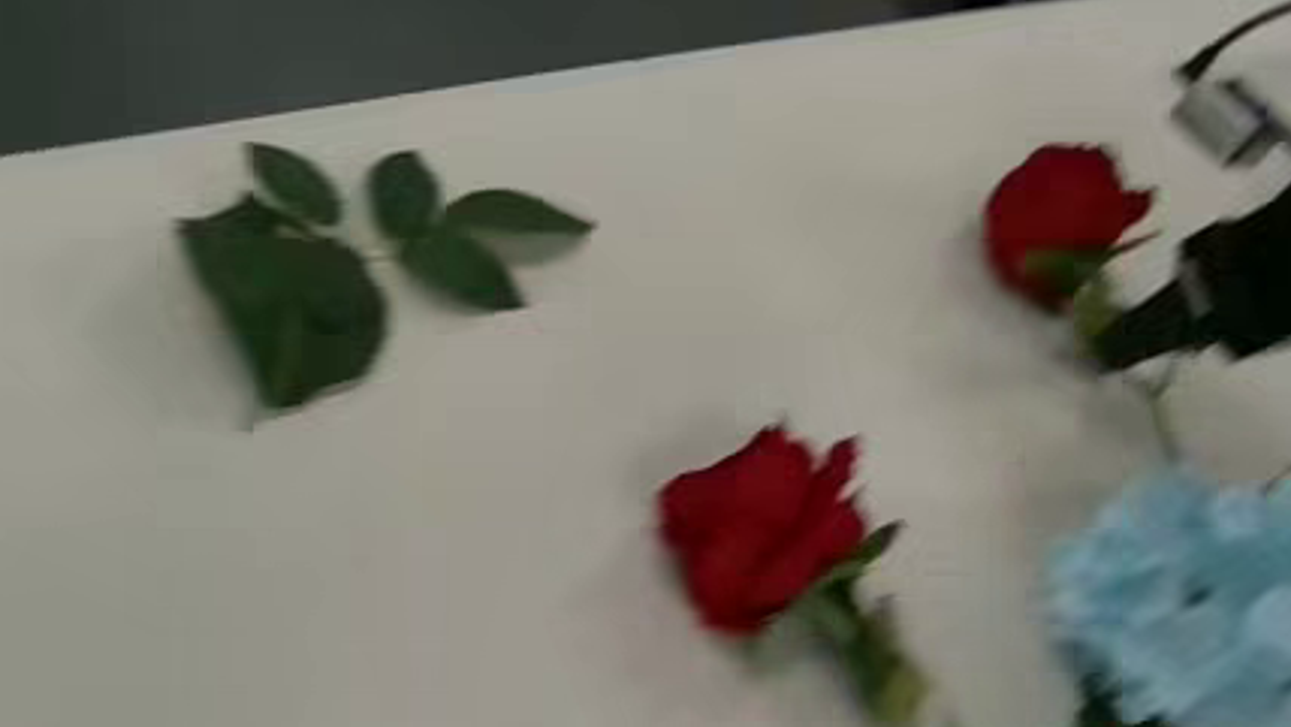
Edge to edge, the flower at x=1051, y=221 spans 9 cm.
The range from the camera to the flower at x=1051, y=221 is 63 cm.
